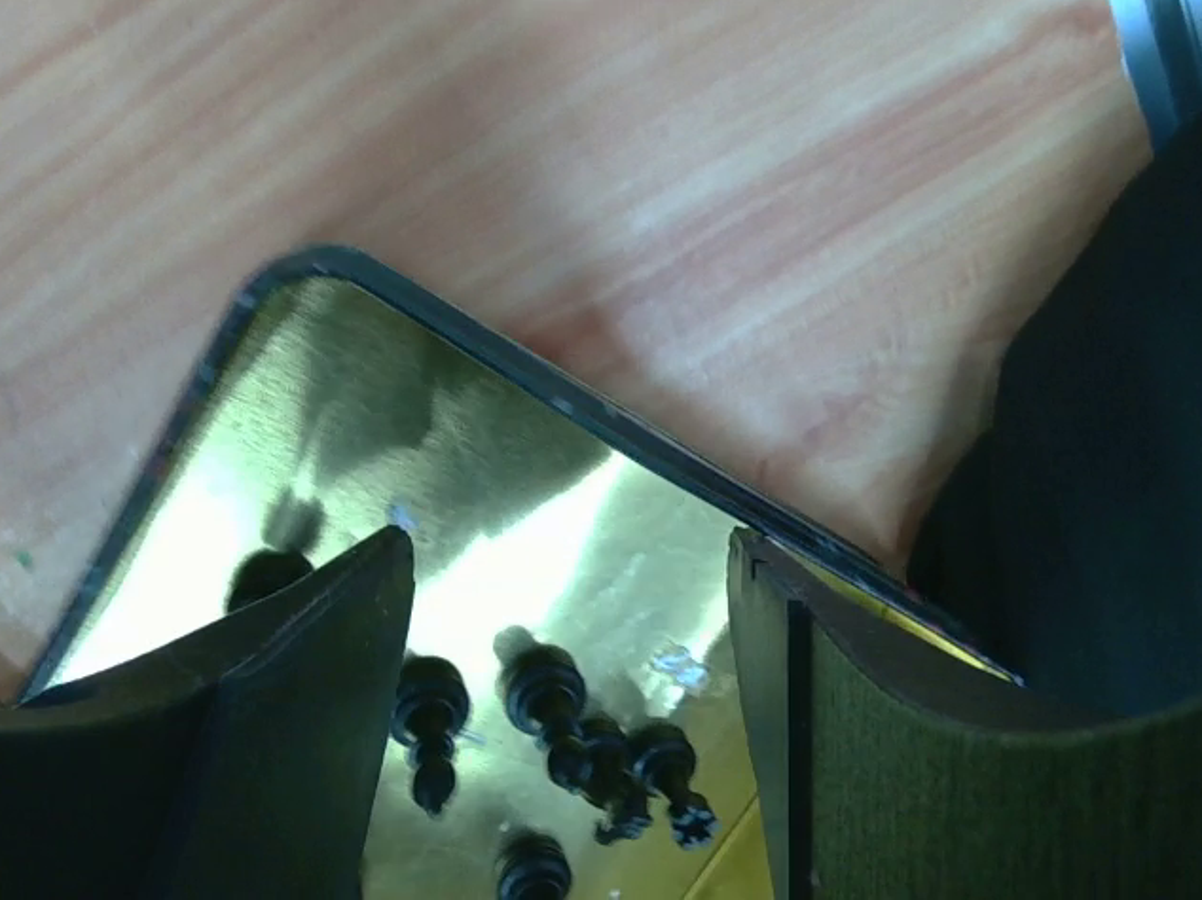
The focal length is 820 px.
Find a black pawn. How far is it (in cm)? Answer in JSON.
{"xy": [433, 696], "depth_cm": 18.6}
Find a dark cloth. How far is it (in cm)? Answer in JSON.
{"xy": [1163, 544], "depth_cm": 15.6}
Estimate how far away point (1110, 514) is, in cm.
16.2
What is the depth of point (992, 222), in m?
0.188
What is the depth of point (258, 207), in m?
0.164
